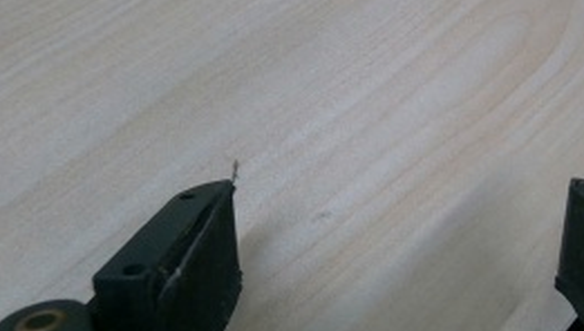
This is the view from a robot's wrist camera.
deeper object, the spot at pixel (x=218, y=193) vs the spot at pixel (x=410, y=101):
the spot at pixel (x=410, y=101)
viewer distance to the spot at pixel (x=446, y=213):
4.6 inches
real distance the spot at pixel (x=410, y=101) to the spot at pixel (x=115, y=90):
3.0 inches
